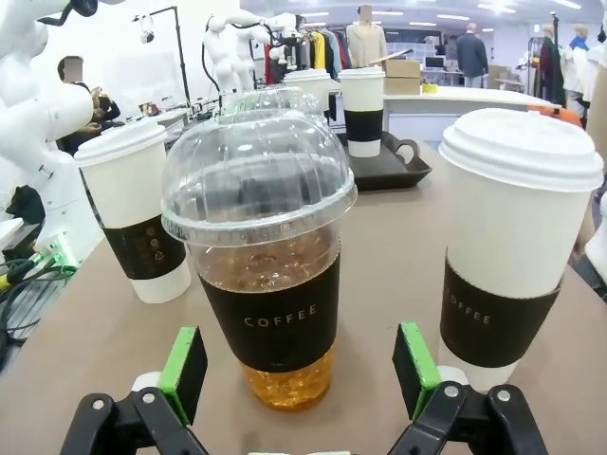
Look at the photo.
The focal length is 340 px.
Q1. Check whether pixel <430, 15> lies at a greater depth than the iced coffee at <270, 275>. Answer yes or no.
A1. yes

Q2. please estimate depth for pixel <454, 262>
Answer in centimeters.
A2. 17.5 centimeters, roughly.

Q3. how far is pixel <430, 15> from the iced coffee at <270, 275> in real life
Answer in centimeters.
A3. Estimated: 647.3 centimeters.

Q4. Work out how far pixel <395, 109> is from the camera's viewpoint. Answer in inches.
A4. Estimated at 64.8 inches.

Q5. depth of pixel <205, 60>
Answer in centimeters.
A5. It's roughly 210.6 centimeters from the lens.

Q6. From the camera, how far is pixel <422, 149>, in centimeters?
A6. Looks like 68.9 centimeters.

